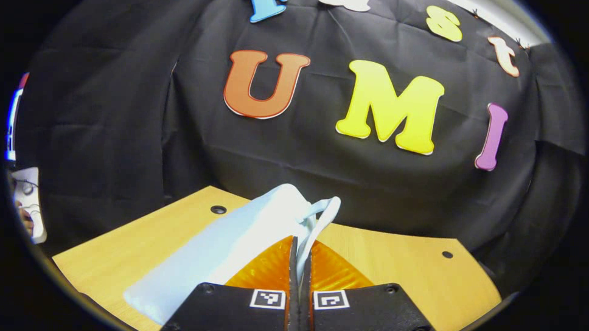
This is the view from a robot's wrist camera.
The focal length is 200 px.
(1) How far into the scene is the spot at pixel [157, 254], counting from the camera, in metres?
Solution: Around 0.316 m.
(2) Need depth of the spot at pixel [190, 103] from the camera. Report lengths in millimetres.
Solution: 662 mm from the camera.
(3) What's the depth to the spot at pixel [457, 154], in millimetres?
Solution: About 513 mm.
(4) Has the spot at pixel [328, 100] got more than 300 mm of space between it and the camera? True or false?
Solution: true
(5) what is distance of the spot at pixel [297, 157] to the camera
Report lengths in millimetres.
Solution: Approximately 632 mm.
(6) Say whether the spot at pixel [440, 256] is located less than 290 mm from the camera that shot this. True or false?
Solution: false
